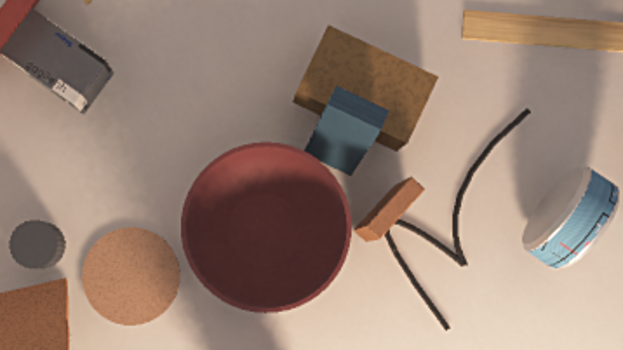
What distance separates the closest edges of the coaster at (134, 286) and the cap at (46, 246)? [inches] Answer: 0.8 in
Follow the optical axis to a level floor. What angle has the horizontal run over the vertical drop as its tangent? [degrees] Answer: 8 degrees
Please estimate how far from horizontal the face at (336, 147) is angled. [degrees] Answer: 68 degrees
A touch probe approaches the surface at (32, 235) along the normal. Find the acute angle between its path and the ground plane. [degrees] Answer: 90 degrees
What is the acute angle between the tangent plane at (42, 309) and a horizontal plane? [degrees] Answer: 41 degrees
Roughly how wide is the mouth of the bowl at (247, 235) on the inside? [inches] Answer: 5.2 in
